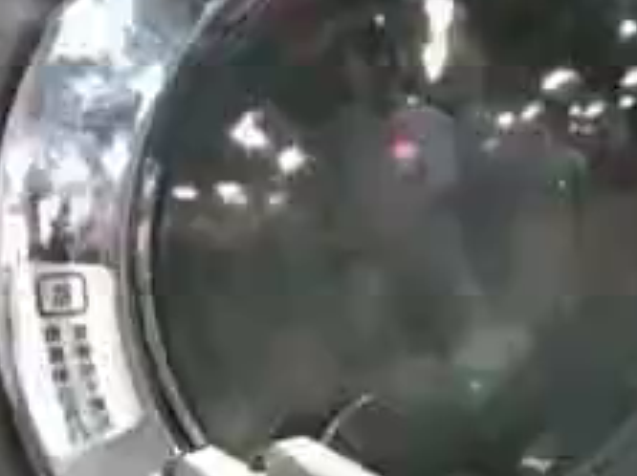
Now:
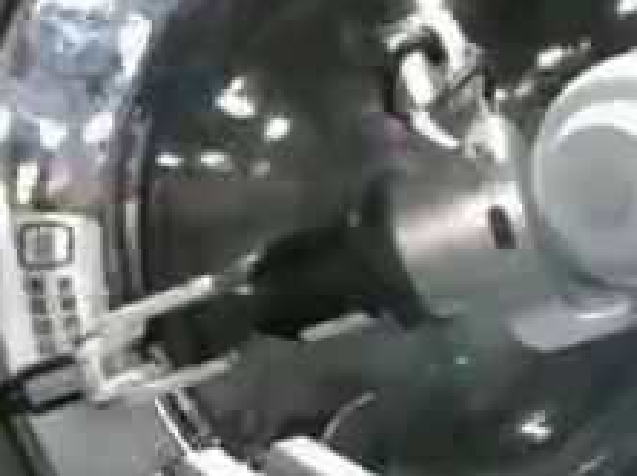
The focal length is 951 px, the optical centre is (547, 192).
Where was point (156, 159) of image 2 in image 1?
[170, 195]
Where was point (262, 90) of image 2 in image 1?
[274, 123]
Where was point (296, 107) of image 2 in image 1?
[308, 137]
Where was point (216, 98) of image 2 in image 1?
[229, 132]
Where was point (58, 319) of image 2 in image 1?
[76, 366]
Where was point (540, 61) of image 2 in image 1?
[545, 86]
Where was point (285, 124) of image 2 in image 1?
[297, 154]
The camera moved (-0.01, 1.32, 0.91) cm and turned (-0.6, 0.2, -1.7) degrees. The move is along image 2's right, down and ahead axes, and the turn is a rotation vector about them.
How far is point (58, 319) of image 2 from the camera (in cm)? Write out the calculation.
Match in image 1: (76, 366)
Lens distortion: small
With the camera's turn undone = (76, 366) rotated by (0.6, -0.2, 1.7) degrees = (68, 342)
Parallax in y = 342 - 319 = 23 px
Pixels from centre = 342 - 192 = 150 px
Depth = (focal length * move down - pixels from centre * move ahead) / parallax = (951 * 1.32 - 150 * 0.91) / 23 = (1255.32 - 136.5) / 23 = 1118.82 / 23 = 48.6 cm
